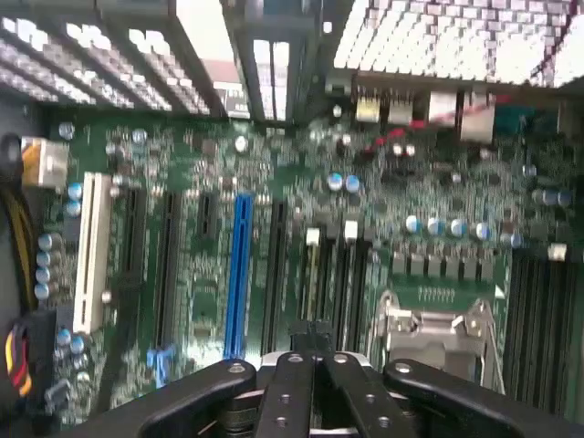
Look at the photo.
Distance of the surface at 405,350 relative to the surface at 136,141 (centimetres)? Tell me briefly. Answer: Measured point to point, the surface at 136,141 and the surface at 405,350 are 19.6 centimeters apart.
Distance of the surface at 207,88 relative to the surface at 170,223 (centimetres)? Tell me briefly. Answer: Measured point to point, the surface at 170,223 and the surface at 207,88 are 8.0 centimeters apart.
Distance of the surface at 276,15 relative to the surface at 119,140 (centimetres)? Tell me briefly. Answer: Measured point to point, the surface at 119,140 and the surface at 276,15 are 14.2 centimeters apart.
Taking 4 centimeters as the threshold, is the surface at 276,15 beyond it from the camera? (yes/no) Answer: Yes
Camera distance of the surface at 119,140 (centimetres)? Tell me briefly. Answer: Seen from the camera, the surface at 119,140 lies at a depth of 20.5 centimeters.
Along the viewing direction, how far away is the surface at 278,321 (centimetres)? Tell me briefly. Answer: The distance from the camera to the surface at 278,321 is 20.6 centimeters.
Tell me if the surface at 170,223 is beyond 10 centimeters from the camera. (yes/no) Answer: Yes
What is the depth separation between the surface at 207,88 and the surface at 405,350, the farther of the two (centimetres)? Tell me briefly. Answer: The range offset of the surface at 405,350 beyond the surface at 207,88 is 5.0 centimeters.
